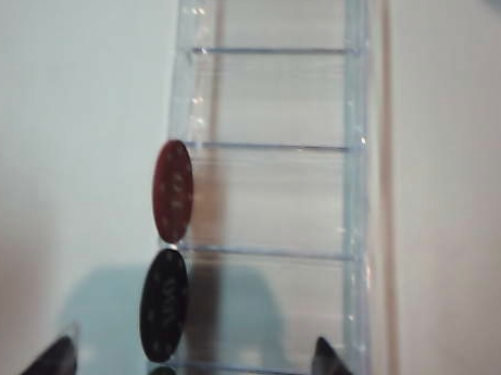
approach-axis distance from the fingertips to the black chip ... 0.06 m.
the black chip lateral side relative to the gripper ... Left.
